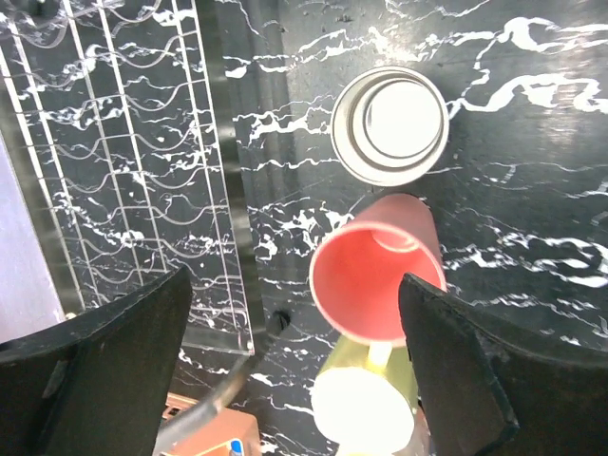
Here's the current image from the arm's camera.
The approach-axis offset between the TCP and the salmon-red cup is 10 centimeters.
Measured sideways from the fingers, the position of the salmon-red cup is 5 centimeters right.
